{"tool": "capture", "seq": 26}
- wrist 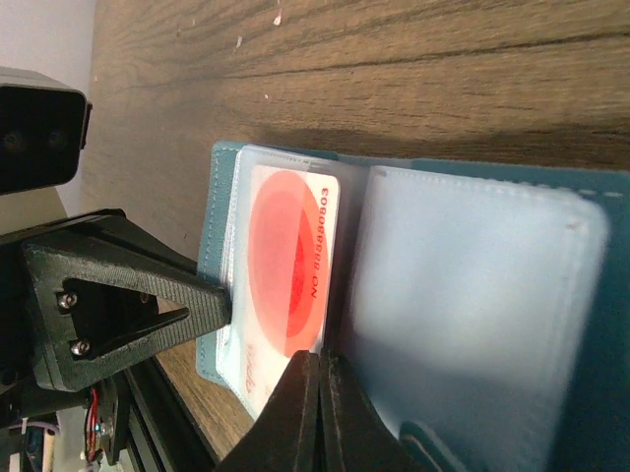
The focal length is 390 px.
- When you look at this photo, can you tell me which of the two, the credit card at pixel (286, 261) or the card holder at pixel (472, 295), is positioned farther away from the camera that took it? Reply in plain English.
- the credit card
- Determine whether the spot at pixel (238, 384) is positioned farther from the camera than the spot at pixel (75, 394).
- Nope.
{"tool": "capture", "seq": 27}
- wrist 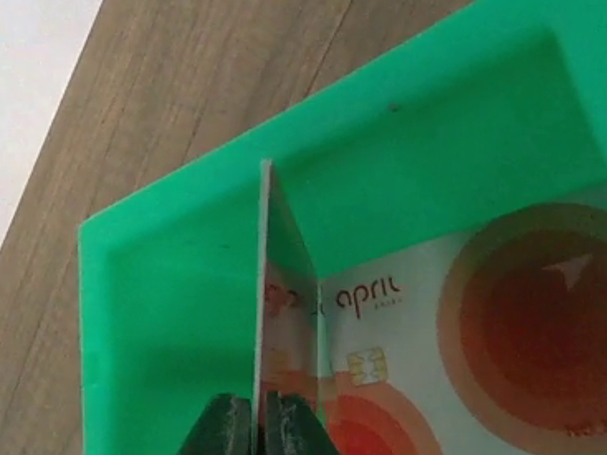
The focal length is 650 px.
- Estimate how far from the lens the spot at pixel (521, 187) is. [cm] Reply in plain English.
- Roughly 14.7 cm from the viewpoint.
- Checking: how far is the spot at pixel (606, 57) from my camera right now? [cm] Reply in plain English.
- 8.2 cm, roughly.
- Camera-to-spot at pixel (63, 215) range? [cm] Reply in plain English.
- 31.5 cm from the camera.
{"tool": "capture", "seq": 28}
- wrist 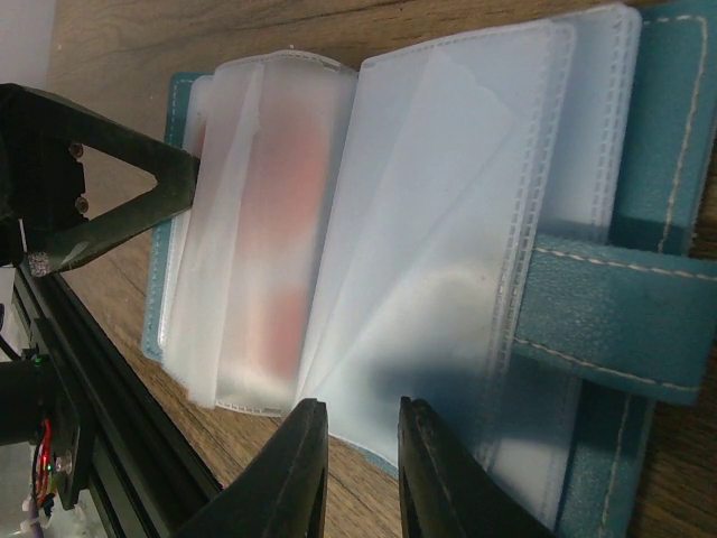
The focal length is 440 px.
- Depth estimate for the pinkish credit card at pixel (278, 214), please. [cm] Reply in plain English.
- 12.2 cm from the camera.
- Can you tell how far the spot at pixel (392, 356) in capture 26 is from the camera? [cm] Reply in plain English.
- I'd estimate 8.3 cm.
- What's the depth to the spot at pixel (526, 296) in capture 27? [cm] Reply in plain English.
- Roughly 15.1 cm from the viewpoint.
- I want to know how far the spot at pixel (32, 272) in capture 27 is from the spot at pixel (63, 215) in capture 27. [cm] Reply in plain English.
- 3.6 cm
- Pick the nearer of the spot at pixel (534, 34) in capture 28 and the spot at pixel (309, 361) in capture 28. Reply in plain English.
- The spot at pixel (534, 34) in capture 28 sits closer.
